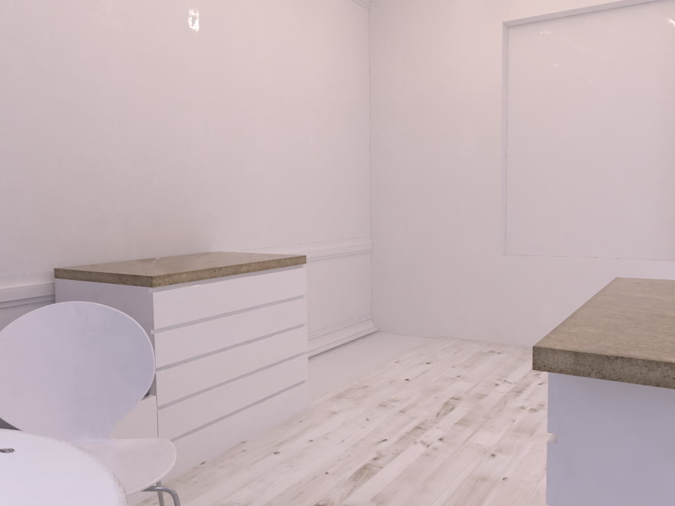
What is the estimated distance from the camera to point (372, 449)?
2.66 metres

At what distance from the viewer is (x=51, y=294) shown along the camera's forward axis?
264 centimetres

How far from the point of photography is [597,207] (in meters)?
4.30

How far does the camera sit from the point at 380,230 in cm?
512

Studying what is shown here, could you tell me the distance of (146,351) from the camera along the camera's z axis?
5.57 ft

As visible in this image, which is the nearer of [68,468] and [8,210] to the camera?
[68,468]

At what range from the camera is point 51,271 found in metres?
2.66

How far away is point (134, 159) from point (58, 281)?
0.76 metres

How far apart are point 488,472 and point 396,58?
357cm

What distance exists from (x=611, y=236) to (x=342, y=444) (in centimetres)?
271

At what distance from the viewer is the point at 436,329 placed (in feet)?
16.1

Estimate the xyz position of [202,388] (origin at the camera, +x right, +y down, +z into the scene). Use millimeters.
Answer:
(-585, 585, 2524)

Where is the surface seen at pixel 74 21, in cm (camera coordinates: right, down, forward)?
(-122, -108, 272)

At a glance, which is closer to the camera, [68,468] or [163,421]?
[68,468]

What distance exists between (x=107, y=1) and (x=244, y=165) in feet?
4.04

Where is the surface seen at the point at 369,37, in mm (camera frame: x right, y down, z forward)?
(275, -1860, 5036)

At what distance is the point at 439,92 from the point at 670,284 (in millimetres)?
3208

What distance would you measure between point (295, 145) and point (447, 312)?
1.87 metres

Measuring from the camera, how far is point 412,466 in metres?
2.48

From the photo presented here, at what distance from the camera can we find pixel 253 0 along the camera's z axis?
376 cm

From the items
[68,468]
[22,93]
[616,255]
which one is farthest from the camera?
[616,255]

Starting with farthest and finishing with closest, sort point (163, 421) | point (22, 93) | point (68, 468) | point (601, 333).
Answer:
point (22, 93), point (163, 421), point (601, 333), point (68, 468)

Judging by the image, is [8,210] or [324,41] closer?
[8,210]
